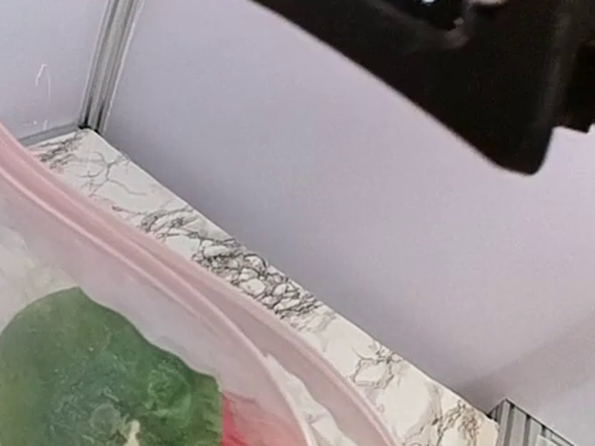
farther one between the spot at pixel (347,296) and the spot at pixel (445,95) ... the spot at pixel (347,296)
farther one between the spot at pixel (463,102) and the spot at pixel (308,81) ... the spot at pixel (308,81)
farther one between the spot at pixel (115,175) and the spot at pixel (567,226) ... the spot at pixel (115,175)
